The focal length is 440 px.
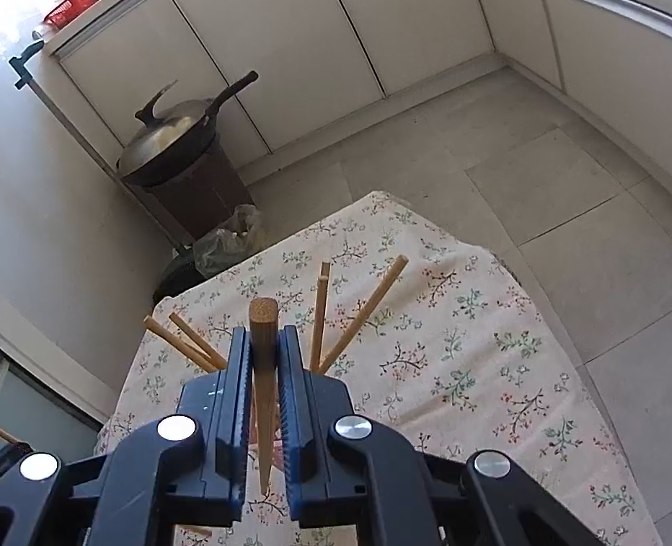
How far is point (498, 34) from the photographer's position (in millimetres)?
1132

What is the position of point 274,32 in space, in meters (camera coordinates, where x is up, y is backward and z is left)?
(0.665, -1.098, 0.154)

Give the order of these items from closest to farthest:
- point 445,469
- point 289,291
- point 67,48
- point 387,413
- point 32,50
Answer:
point 445,469 → point 387,413 → point 289,291 → point 32,50 → point 67,48

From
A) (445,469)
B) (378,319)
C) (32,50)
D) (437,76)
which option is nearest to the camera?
(445,469)

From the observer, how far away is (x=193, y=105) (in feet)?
3.411

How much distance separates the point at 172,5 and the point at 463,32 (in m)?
0.861

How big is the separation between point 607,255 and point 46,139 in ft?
4.194

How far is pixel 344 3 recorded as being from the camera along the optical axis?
107.1 cm

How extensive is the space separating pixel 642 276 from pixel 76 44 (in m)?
1.495

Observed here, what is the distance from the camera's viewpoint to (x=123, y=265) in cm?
105.8

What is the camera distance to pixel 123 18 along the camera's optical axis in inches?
38.46

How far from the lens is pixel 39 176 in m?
0.834

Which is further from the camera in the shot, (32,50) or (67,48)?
(67,48)

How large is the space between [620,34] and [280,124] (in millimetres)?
996

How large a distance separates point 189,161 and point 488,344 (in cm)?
86.0

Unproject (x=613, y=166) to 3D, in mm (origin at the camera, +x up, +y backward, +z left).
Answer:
(220, -855, -646)

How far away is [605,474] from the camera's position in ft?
1.037

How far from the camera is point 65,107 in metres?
1.005

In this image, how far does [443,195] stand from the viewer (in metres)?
1.050

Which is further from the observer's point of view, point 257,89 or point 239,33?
point 257,89

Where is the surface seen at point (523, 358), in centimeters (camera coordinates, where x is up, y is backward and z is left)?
(-9.0, -43.1, -19.8)

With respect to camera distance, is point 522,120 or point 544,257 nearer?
point 544,257

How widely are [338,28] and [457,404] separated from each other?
1071 millimetres
